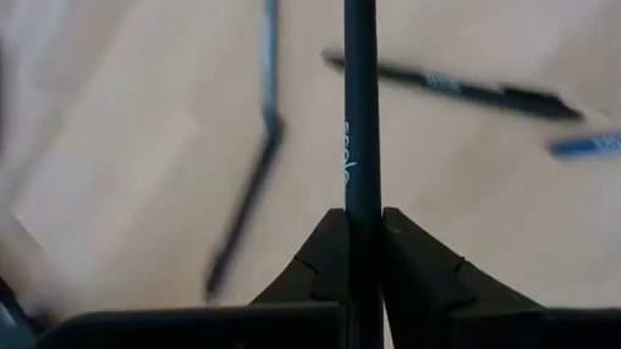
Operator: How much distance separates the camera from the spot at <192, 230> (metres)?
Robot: 0.301
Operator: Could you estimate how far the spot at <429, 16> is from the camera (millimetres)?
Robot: 227
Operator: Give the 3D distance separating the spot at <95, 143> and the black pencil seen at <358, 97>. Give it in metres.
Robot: 0.285
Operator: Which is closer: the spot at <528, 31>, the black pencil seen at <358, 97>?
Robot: black pencil seen at <358, 97>
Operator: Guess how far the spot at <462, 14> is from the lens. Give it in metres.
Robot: 0.221
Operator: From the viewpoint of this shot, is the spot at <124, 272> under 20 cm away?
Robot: no
